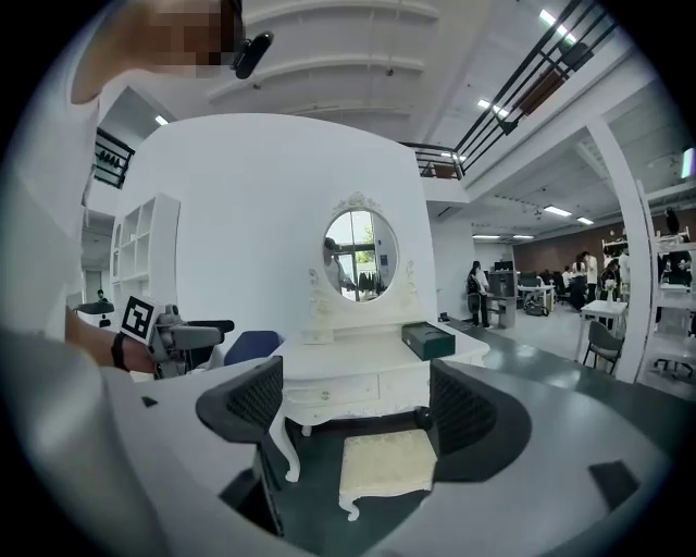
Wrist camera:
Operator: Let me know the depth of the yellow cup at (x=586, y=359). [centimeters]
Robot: Not in this picture
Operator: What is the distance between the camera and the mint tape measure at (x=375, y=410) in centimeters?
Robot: Not found
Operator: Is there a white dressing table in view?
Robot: Yes
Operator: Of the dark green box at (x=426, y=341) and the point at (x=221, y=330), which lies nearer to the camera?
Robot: The point at (x=221, y=330)
